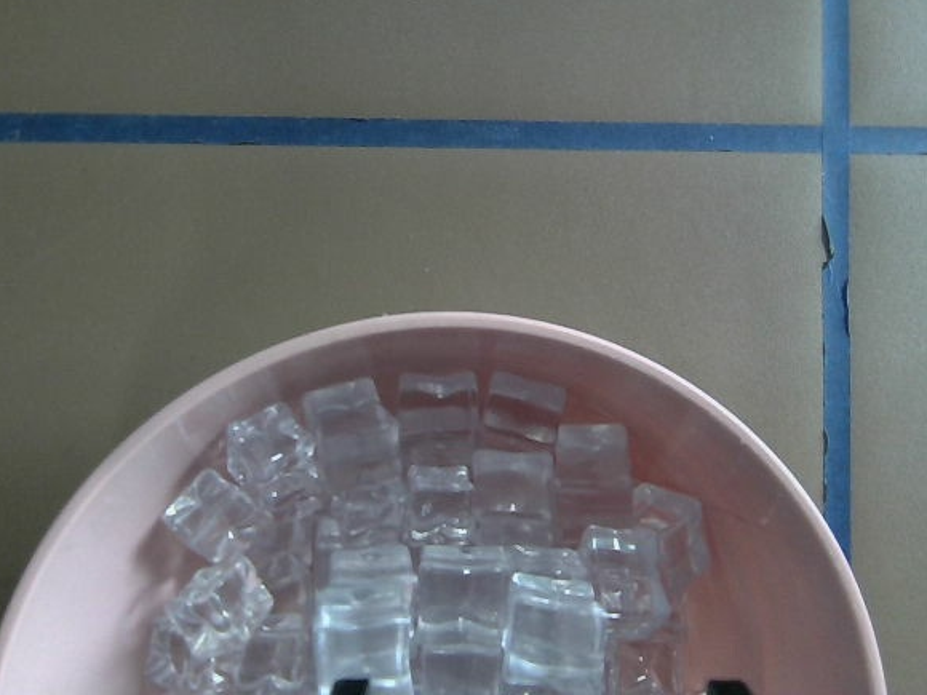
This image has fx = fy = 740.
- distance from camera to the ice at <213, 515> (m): 0.20
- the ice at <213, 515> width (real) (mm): 24
